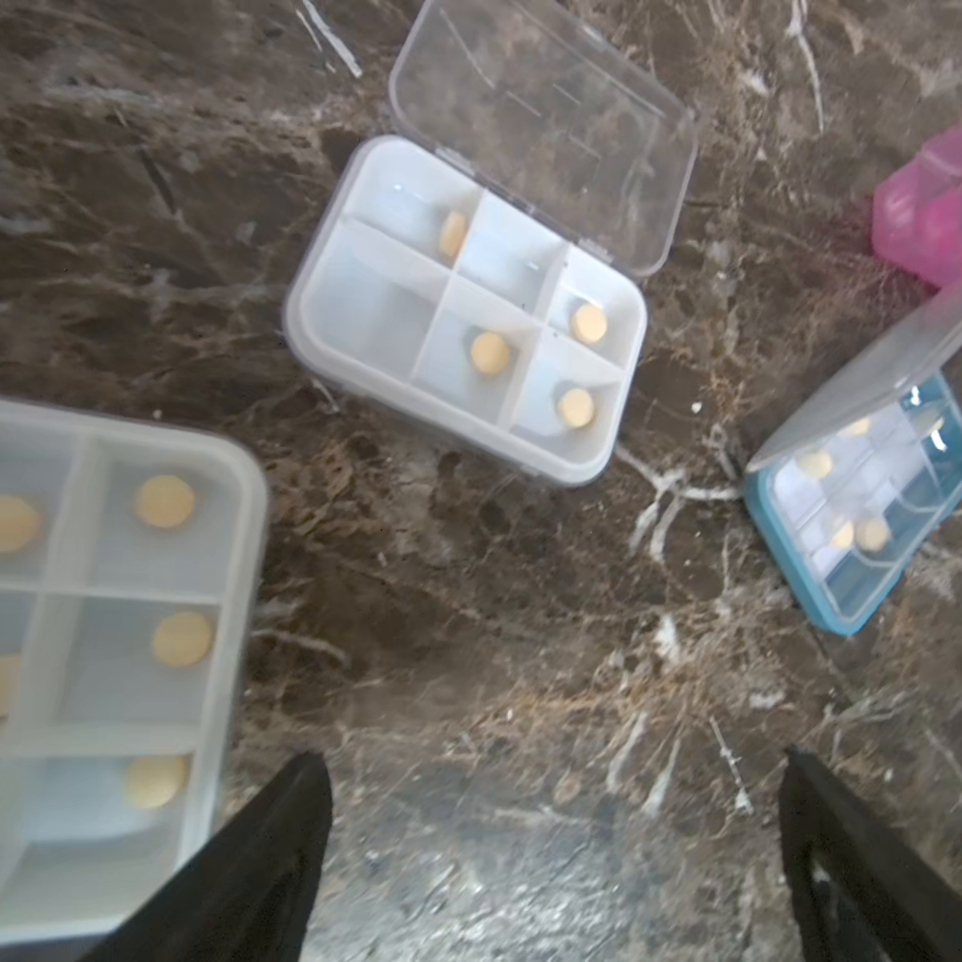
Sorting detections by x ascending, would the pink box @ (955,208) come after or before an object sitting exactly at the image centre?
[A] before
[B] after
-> B
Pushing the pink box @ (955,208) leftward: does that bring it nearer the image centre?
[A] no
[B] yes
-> B
